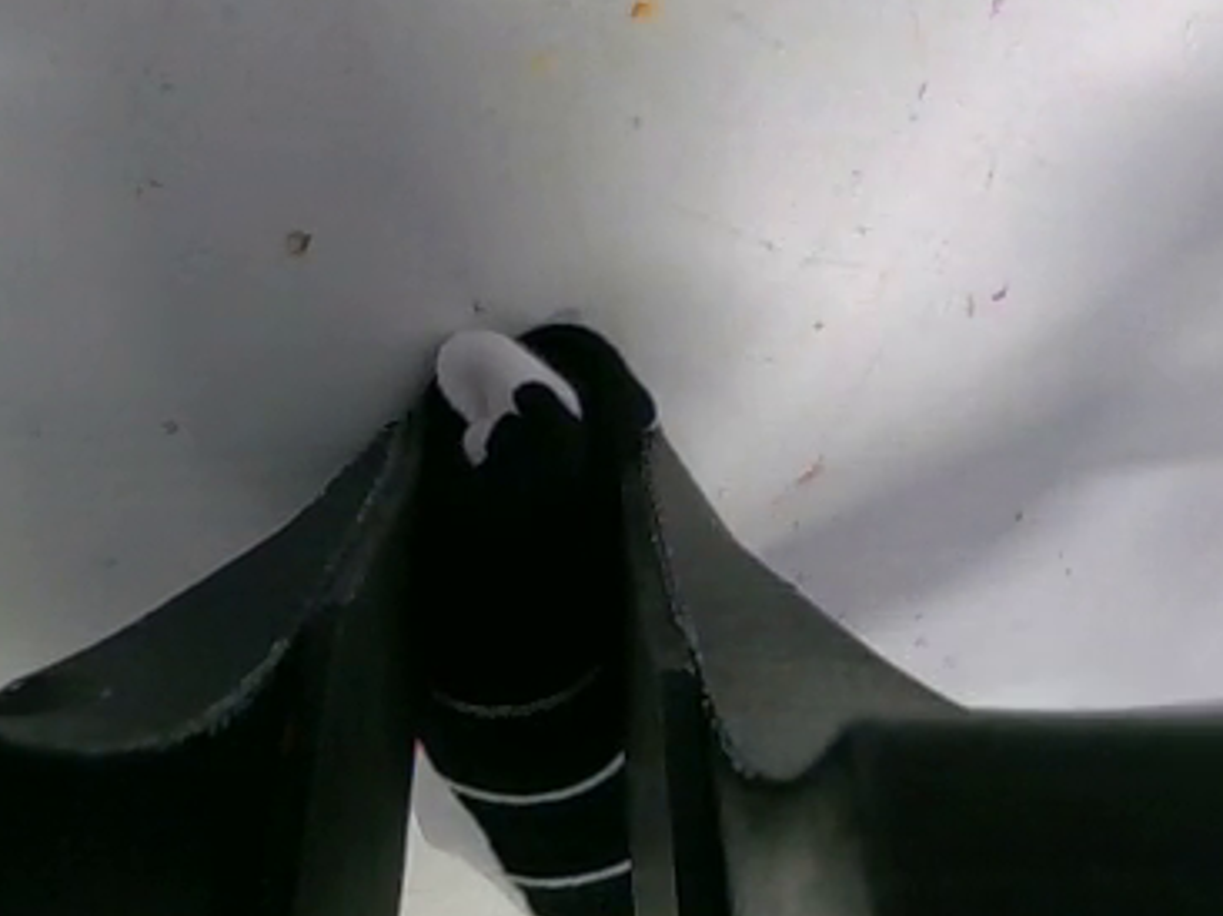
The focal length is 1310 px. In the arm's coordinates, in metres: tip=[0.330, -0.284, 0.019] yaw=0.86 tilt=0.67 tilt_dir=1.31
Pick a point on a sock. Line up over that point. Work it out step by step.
Sock: pixel (519, 626)
Spot straight below the gripper: (528, 454)
Error right in the picture ~ -0.010 m
Error up in the picture ~ -0.010 m
Picture right, in the arm's axes = (cos(yaw), sin(yaw)) = (cos(0.86), sin(0.86)) = (0.652, 0.758)
Picture up, in the arm's axes = (-sin(yaw), cos(yaw)) = (-0.758, 0.652)
Move = error right * picture right + error up * picture up = -0.010 * (0.652, 0.758) + (-0.010) * (-0.758, 0.652) = (0.001, -0.014) m
Target = tip + move = (0.330, -0.284) + (0.001, -0.014) = (0.331, -0.298) m
Length of the move = sqrt(0.001**2 + (-0.014)**2) = 0.014 m
Lined up before the move (within 0.02 m)? 0.014 < 0.02, so yes
